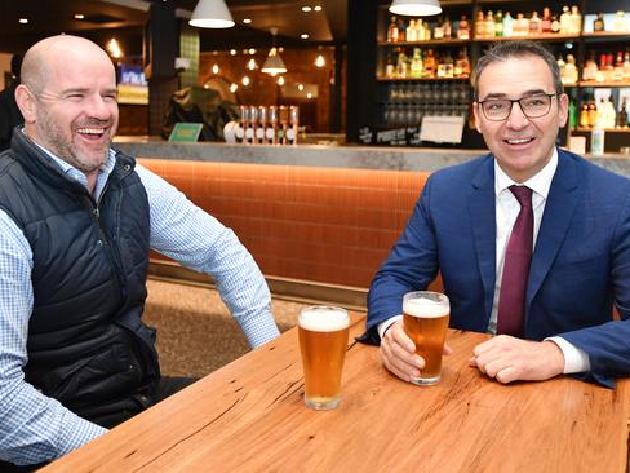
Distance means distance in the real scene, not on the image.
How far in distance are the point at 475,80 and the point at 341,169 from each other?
2904mm

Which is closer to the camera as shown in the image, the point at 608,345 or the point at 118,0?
the point at 608,345

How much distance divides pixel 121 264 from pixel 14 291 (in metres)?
0.28

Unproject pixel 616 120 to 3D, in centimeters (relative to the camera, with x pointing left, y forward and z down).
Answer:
(-271, 635, -104)

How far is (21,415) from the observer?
1309 mm

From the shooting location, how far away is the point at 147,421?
3.49ft

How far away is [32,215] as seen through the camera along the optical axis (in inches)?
58.6

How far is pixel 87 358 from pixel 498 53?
1.18 m

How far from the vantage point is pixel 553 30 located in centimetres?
636

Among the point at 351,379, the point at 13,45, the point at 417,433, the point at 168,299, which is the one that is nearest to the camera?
the point at 417,433

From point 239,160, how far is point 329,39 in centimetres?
806

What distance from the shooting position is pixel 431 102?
725 cm

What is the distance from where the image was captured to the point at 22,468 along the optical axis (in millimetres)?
1413

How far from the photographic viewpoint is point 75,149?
1.64 meters

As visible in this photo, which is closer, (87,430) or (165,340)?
(87,430)

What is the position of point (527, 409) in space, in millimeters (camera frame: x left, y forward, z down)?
(-343, 1140, 278)

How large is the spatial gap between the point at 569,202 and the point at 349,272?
10.5 feet

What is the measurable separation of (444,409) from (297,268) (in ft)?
12.9

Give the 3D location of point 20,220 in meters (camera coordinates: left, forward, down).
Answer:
(0.61, 1.46, -0.03)

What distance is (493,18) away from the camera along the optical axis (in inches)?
263

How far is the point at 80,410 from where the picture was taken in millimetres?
1580

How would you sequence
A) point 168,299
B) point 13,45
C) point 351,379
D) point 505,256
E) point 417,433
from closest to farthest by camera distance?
point 417,433, point 351,379, point 505,256, point 168,299, point 13,45

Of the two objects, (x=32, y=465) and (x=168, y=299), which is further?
(x=168, y=299)
